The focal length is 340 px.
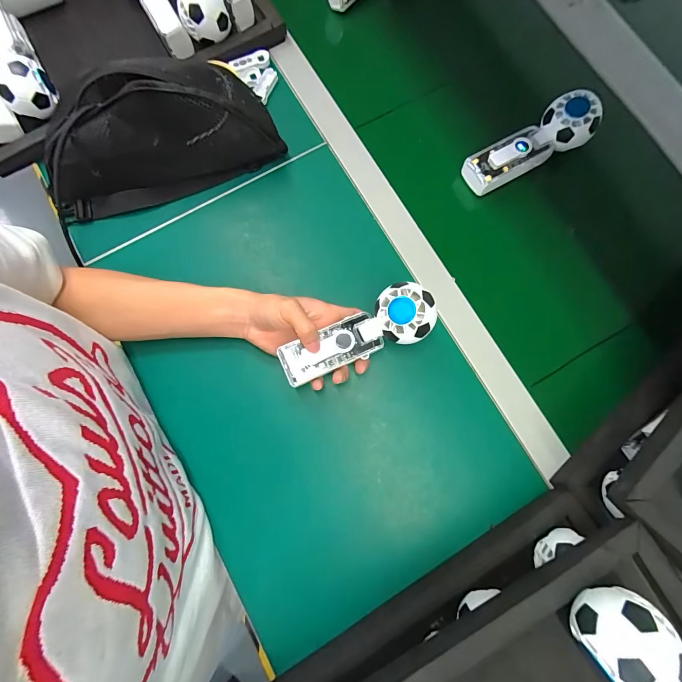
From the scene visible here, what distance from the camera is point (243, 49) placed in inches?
18.63

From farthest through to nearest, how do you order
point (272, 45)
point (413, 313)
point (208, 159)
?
point (272, 45), point (208, 159), point (413, 313)

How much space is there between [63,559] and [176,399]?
247 mm

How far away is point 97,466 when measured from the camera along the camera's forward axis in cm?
22.0

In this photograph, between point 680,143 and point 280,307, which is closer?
point 280,307

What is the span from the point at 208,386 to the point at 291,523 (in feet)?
0.603

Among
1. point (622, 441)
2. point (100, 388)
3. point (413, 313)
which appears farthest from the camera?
point (622, 441)

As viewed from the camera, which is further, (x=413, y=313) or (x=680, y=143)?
(x=680, y=143)

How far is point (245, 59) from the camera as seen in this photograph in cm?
47.3

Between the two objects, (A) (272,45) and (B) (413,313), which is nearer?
(B) (413,313)

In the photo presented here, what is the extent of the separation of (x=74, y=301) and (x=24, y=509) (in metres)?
0.256

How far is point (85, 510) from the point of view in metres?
0.194

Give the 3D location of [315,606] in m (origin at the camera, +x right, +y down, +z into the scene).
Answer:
(-0.027, 0.282, 0.365)

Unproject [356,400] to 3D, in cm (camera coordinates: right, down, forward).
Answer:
(1.9, 7.0, 40.6)

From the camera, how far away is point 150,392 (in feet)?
1.317

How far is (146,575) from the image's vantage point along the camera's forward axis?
22.7 centimetres

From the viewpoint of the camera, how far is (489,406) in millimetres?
398

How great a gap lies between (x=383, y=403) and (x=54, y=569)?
1.002 ft

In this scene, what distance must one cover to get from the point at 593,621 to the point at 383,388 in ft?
0.825

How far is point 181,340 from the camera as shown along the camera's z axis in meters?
0.410

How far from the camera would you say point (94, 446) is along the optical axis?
225 millimetres

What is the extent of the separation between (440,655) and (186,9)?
0.731 metres

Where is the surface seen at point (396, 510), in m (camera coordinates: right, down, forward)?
(0.061, 0.186, 0.376)
